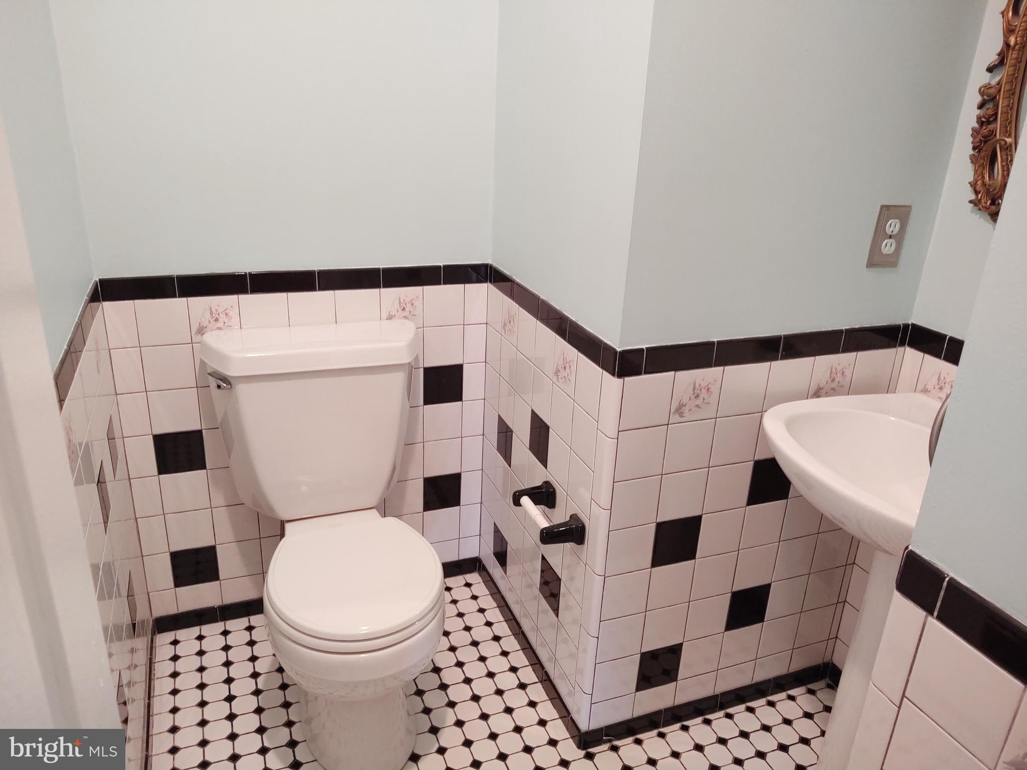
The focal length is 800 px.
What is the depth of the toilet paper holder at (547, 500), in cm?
171.8
